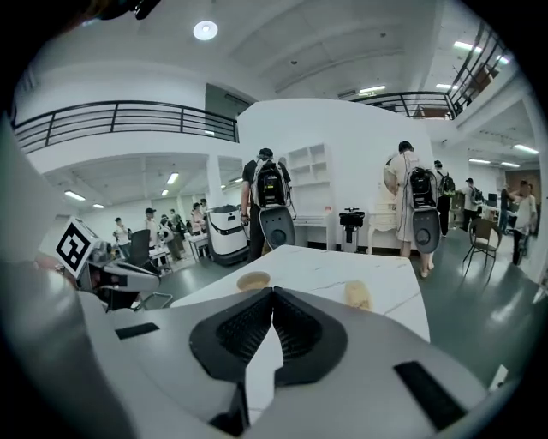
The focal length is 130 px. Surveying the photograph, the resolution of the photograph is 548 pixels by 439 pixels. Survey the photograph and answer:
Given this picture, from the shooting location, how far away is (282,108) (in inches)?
88.58

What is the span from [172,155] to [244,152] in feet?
5.756

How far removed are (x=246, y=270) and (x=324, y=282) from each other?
0.356 metres

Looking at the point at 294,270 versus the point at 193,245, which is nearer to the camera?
the point at 294,270

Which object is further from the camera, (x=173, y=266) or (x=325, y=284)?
(x=173, y=266)

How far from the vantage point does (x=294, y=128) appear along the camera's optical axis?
221.5 cm

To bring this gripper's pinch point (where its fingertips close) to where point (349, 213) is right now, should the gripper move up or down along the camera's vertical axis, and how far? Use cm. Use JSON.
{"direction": "up", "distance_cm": 19.5}

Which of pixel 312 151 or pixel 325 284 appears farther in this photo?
pixel 312 151

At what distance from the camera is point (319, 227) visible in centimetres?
244.2

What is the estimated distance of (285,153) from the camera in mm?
2318

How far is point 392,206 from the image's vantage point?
1543mm

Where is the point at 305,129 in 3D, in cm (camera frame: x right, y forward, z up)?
(59.4, 210.7, 178.7)

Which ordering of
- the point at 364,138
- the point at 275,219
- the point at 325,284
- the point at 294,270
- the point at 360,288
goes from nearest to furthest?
the point at 360,288 → the point at 325,284 → the point at 294,270 → the point at 275,219 → the point at 364,138

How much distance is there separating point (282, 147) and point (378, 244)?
2.559 m

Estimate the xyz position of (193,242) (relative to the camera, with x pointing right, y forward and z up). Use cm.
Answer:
(-170.6, 248.5, -40.9)

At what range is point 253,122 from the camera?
110.57 inches

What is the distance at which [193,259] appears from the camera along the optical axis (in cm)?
279.8

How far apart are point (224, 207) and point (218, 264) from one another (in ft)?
3.733

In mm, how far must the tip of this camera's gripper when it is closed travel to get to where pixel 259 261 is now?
582

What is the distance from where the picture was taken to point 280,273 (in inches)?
20.58

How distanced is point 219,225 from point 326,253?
1.953m

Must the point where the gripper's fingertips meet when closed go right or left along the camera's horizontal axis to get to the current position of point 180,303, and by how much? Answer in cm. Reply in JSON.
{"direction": "left", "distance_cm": 33.9}

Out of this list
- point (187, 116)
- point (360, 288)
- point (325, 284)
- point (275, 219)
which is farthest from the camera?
point (187, 116)

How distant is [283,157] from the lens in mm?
2363

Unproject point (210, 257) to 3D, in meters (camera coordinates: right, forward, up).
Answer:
(-1.492, 2.793, -0.810)

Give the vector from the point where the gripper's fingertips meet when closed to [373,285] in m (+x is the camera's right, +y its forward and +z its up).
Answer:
(0.335, 0.233, -0.151)

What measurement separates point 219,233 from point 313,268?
6.548ft
